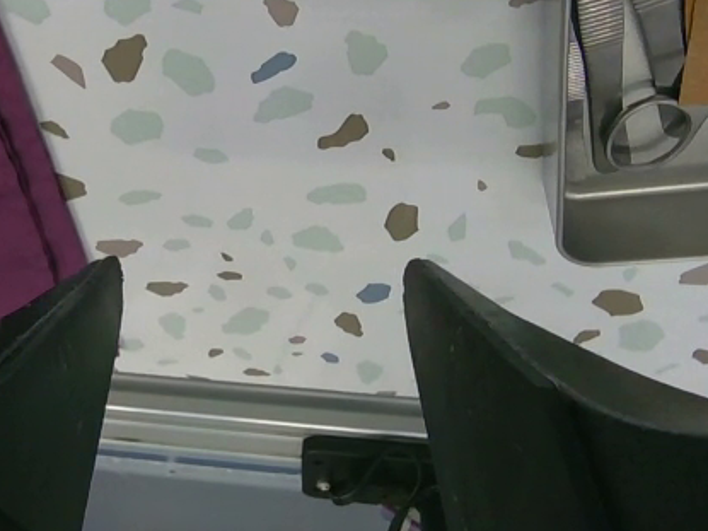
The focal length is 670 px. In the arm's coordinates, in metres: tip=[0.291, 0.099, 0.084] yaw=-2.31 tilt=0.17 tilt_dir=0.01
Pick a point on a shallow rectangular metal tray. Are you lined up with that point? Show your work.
Shallow rectangular metal tray: pixel (707, 204)
Going straight down, the gripper lands at: (293, 74)
Error right in the image ≈ 0.135 m
Error up in the image ≈ -0.035 m
Image right, in the arm's axes = (cos(yaw), sin(yaw)) = (cos(-2.31), sin(-2.31)) = (-0.674, -0.739)
Image up, in the arm's axes = (-sin(yaw), cos(yaw)) = (0.739, -0.674)
Move = error right × image right + error up × image up = 0.135 × (-0.674, -0.739) + (-0.035) × (0.739, -0.674) = (-0.117, -0.076) m
New position = tip + move = (0.291, 0.099) + (-0.117, -0.076) = (0.174, 0.023) m
Distance to move = √((-0.117)² + (-0.076)²) = 0.140 m
Lined up (within 0.02 m)? 0.140 ≥ 0.02, so no
